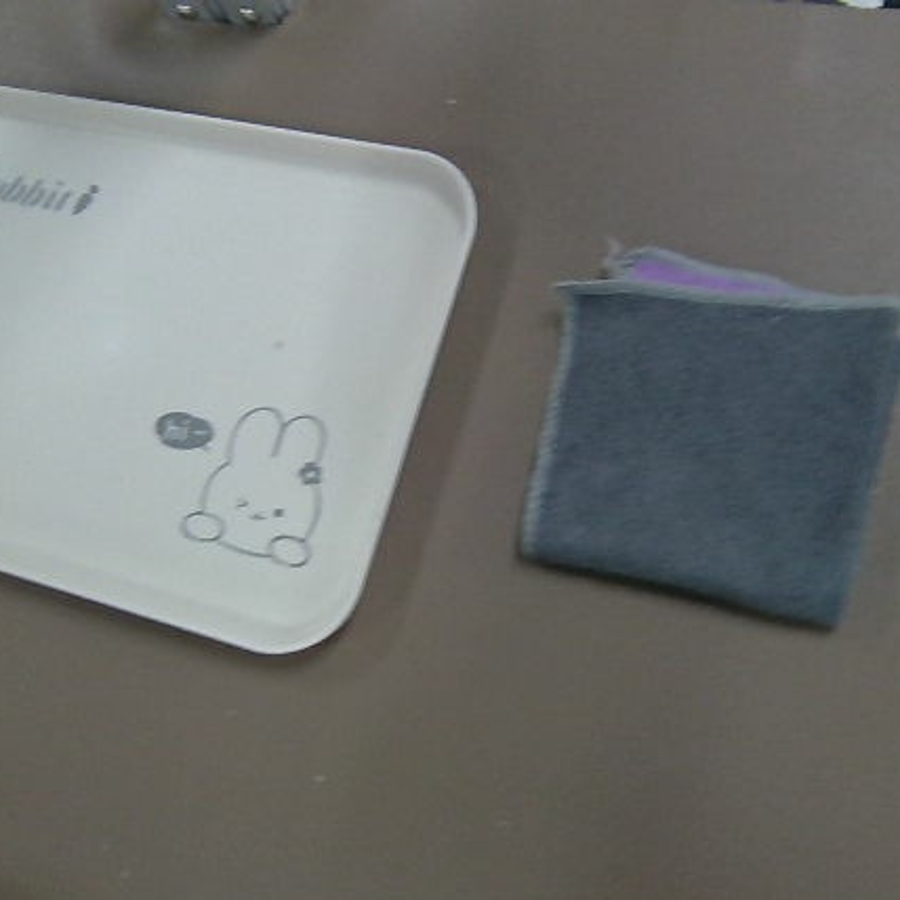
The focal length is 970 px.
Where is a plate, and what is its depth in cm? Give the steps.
Pixel: (112, 366)
Edges: (43, 584), (190, 117)
Apparent span = sqrt((190 - 43)^2 + (584 - 117)^2) = 490 px
True span: about 22.6 cm
Distance = focal length * true span / apparent span = 970 * 22.6 / 490 = 44.7 cm
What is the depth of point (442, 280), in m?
0.417
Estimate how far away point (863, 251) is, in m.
0.385
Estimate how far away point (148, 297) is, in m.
0.446
